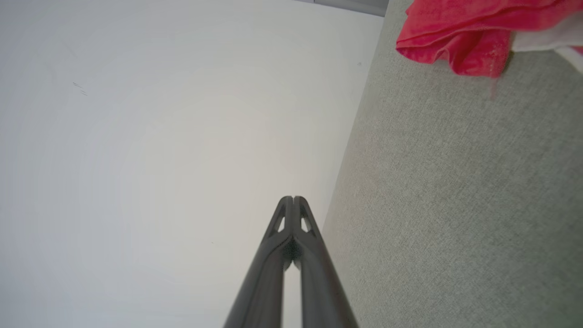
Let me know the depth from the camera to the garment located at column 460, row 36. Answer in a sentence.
The garment located at column 460, row 36 lies at roughly 5.2 inches from the camera.
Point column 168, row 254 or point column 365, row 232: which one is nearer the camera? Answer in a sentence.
Looking at point column 168, row 254 and point column 365, row 232, what sits nearer the lens is point column 365, row 232.
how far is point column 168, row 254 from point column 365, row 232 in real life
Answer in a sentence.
The distance from point column 365, row 232 to point column 168, row 254 is 28.3 inches.
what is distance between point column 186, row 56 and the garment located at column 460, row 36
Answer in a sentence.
The distance from point column 186, row 56 to the garment located at column 460, row 36 is 20.5 inches.
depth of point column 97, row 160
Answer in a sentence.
The estimated depth of point column 97, row 160 from the camera is 22.9 inches.
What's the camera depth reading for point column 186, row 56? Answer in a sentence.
The distance between the lens and point column 186, row 56 is 19.5 inches.
